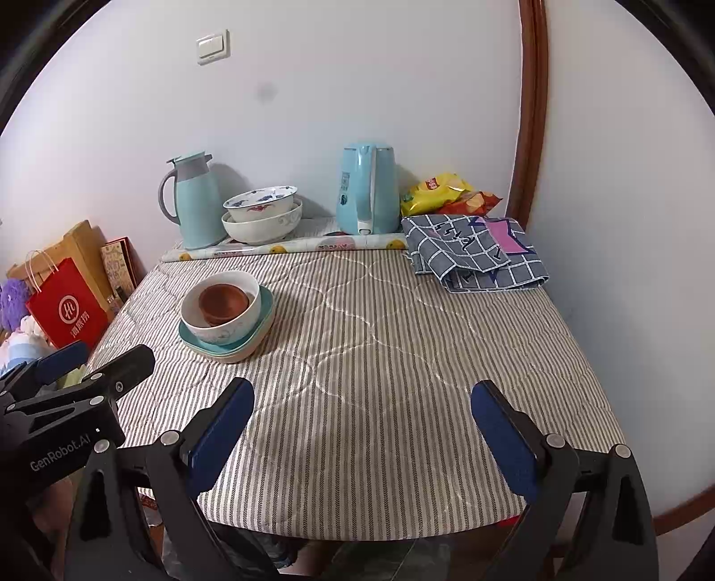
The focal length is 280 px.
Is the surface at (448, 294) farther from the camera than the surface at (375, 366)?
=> yes
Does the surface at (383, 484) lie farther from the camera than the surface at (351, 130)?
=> no
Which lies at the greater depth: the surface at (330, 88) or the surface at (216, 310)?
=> surface at (330, 88)
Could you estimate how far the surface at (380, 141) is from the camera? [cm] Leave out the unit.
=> 59.7
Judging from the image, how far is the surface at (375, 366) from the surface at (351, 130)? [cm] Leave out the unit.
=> 55.6
